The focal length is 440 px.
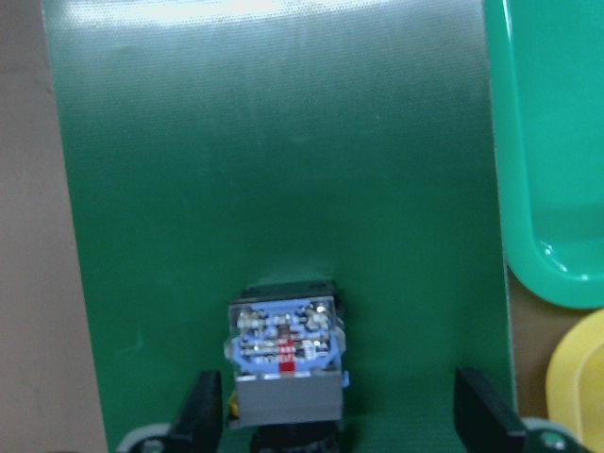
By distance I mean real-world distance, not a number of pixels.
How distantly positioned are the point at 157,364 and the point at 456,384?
10.4 cm

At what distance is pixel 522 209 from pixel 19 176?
0.809ft

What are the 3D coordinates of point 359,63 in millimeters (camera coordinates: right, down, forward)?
(17, -53, 146)

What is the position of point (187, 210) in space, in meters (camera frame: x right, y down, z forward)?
(-0.042, -0.004, 0.151)

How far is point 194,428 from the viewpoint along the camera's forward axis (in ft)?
0.37

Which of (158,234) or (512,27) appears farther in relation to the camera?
(512,27)

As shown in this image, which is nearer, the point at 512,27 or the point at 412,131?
the point at 412,131

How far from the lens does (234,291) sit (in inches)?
6.01

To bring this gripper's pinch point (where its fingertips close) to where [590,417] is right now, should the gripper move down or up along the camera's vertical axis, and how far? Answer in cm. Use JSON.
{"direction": "down", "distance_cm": 3.9}

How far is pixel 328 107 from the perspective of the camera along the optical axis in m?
0.15

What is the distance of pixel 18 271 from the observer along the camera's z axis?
230 millimetres

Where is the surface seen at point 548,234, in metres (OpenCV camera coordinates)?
(0.119, 0.005, 0.215)

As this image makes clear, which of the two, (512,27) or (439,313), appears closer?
(439,313)

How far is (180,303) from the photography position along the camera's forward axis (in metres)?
0.15

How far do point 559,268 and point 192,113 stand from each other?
6.55 inches

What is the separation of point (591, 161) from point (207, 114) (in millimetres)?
184

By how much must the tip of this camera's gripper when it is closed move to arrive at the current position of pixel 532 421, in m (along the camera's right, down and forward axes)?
(0.103, 0.040, 0.059)

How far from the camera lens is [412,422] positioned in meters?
0.15

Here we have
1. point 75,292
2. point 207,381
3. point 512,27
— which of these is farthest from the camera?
point 75,292

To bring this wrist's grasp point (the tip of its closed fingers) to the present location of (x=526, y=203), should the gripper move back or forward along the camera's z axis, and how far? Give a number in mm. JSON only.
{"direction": "forward", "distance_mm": 28}

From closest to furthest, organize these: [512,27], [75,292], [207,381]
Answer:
[207,381], [512,27], [75,292]

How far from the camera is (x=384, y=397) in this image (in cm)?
15.4

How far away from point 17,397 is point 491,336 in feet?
0.80

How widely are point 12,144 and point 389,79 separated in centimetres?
19.7

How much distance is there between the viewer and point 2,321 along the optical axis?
23.3 centimetres

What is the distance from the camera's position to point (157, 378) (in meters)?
0.16

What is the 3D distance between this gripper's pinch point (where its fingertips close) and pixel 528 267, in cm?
9.9
